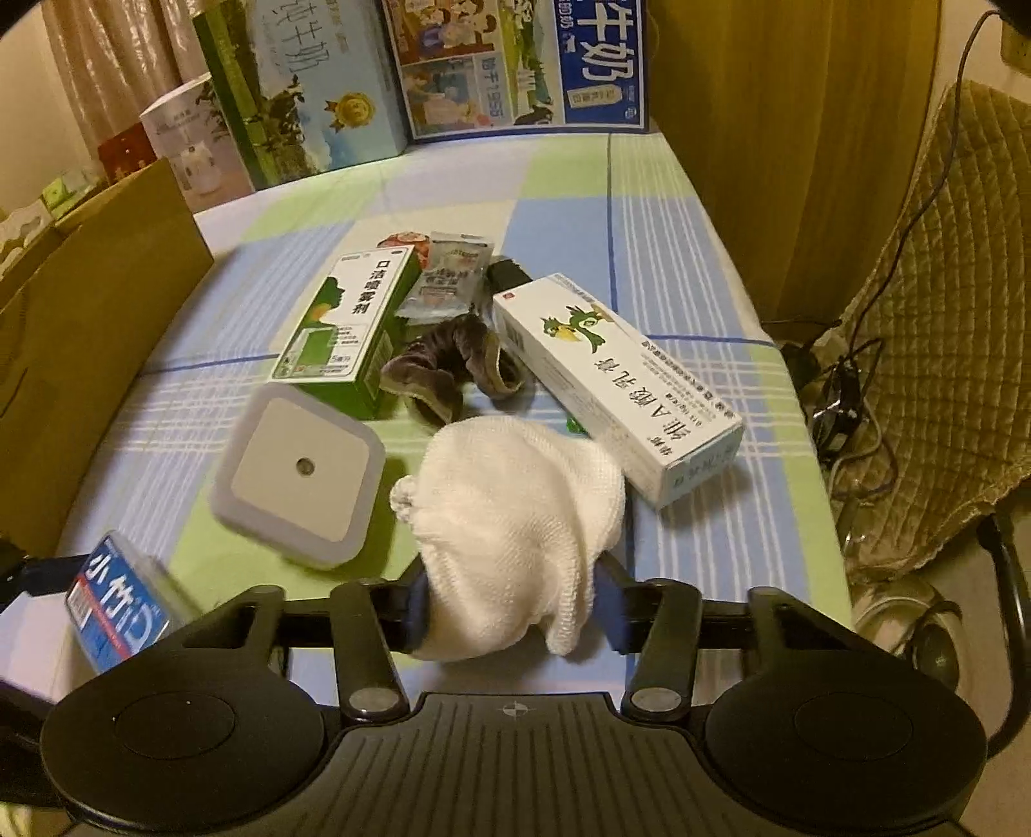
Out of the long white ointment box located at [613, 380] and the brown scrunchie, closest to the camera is the long white ointment box.
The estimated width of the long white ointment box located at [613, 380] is 4.5 centimetres.
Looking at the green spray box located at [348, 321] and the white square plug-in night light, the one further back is the green spray box.
